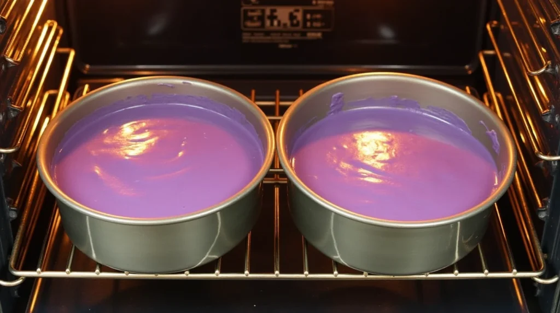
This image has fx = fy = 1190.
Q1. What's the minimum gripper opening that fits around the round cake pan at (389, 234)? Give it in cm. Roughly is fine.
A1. 19cm

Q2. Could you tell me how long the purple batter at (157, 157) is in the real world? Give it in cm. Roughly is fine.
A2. 20cm

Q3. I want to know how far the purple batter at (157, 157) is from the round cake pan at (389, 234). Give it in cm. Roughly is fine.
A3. 24cm

